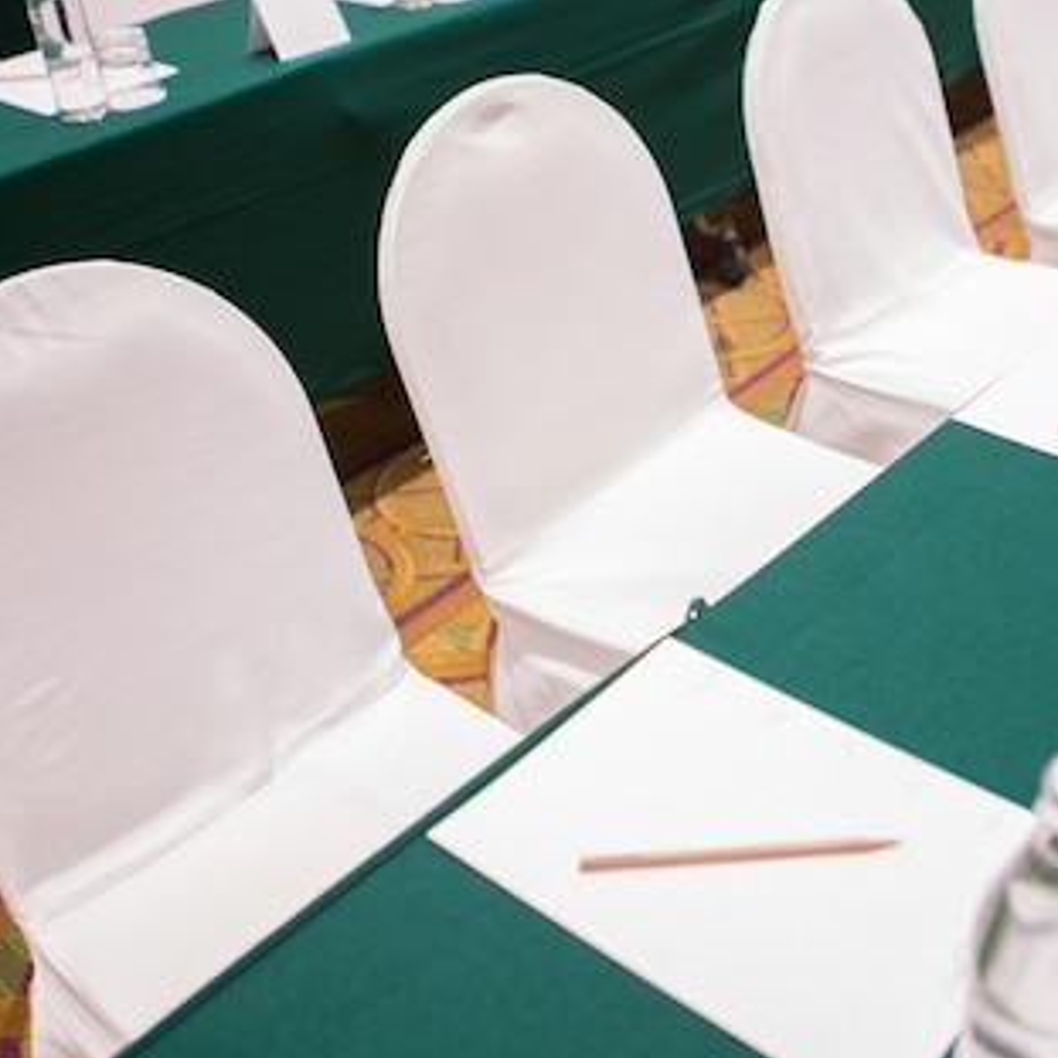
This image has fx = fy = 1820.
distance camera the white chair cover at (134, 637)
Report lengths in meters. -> 1.23 metres.
